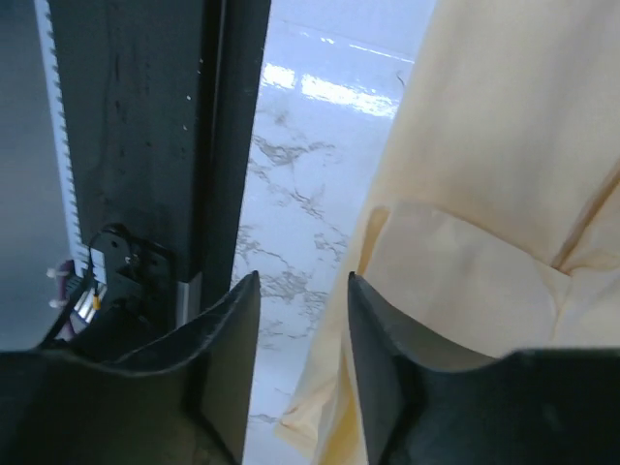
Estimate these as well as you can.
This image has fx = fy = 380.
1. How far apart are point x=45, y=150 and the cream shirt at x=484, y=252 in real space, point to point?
13 inches
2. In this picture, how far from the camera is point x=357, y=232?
9 inches
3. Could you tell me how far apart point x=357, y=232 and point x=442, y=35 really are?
5 inches
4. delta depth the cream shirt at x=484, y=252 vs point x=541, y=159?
1 inch
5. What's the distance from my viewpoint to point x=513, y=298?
8 inches
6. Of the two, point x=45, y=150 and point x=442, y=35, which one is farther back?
point x=45, y=150
